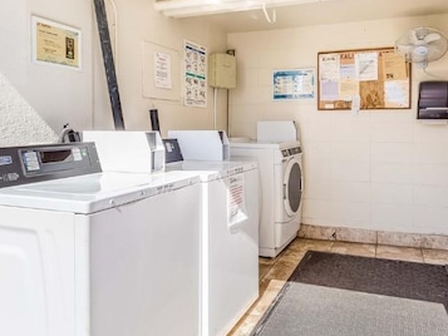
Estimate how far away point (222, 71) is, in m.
3.713
